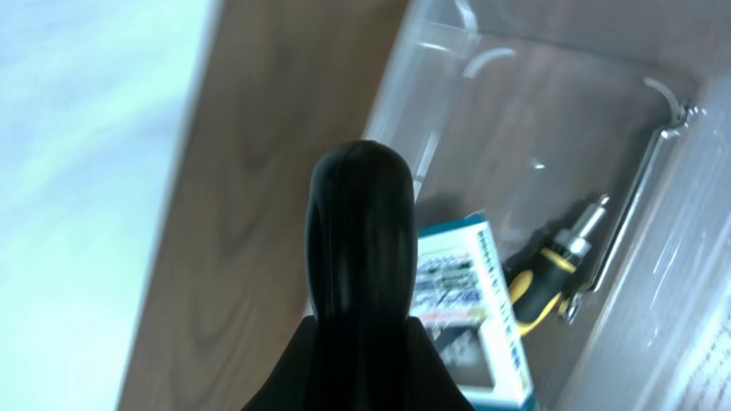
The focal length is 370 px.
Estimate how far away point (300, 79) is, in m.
0.37
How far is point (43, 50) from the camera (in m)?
0.28
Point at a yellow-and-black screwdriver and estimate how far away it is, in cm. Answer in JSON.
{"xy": [539, 283], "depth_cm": 25.9}
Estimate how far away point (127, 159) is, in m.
0.36
